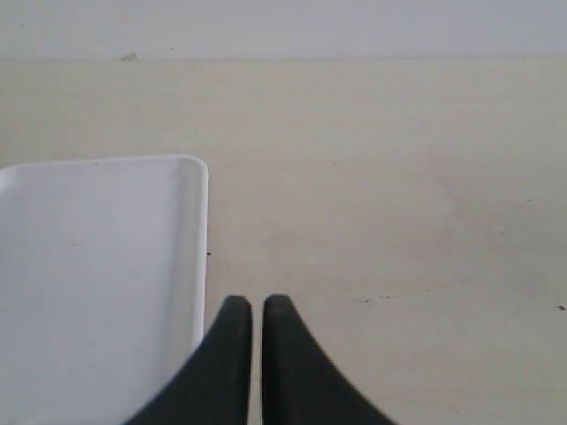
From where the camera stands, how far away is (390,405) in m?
0.291

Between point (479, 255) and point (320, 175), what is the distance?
146mm

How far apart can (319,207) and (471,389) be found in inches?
6.99

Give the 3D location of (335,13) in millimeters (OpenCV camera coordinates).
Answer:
(61, -234, 614)

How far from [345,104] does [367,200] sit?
0.549ft

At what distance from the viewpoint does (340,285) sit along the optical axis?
1.171ft

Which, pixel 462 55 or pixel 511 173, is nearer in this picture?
pixel 511 173

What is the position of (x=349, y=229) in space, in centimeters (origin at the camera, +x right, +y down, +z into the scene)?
(5.0, 1.3, 40.2)

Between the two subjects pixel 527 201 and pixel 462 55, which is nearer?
pixel 527 201

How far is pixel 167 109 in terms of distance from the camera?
55.9 cm

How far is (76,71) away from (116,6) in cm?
9.4

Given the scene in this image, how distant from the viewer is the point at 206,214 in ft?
1.345

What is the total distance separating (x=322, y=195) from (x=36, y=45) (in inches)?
17.97

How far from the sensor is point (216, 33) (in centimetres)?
63.6

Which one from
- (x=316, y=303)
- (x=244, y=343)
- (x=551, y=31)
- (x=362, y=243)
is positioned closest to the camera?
(x=244, y=343)

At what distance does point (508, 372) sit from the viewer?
307 mm

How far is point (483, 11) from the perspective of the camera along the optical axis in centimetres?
60.8

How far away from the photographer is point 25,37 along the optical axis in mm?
650

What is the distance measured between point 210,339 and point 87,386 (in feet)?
0.782

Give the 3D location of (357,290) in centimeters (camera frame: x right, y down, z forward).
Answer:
(4.9, 5.2, 35.4)

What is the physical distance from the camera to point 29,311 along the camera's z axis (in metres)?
0.340

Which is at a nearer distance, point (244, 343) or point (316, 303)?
point (244, 343)

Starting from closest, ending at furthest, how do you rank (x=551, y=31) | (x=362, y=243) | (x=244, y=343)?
(x=244, y=343), (x=362, y=243), (x=551, y=31)
